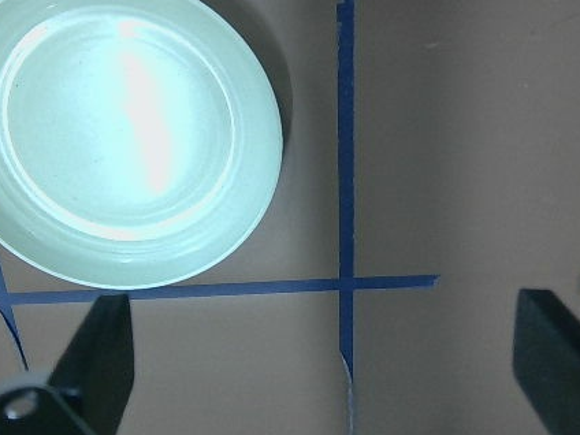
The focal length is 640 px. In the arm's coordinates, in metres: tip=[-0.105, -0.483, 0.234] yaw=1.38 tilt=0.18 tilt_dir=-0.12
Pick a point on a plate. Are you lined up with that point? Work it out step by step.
Plate: pixel (108, 119)
Spot straight below the gripper: (298, 69)
Offset right in the image ≈ -0.114 m
Offset up in the image ≈ -0.027 m
Image right, in the arm's axes = (cos(yaw), sin(yaw)) = (cos(1.38), sin(1.38)) = (0.190, 0.982)
Image up, in the arm's axes = (-sin(yaw), cos(yaw)) = (-0.982, 0.190)
Move = offset right × image right + offset up × image up = -0.114 × (0.190, 0.982) + (-0.027) × (-0.982, 0.190) = (0.005, -0.117) m
Goal = tip + move = (-0.105, -0.483) + (0.005, -0.117) = (-0.100, -0.600) m
Length of the move = √(0.005² + (-0.117)²) = 0.117 m
Lined up (within 0.02 m)? 0.117 ≥ 0.02, so no
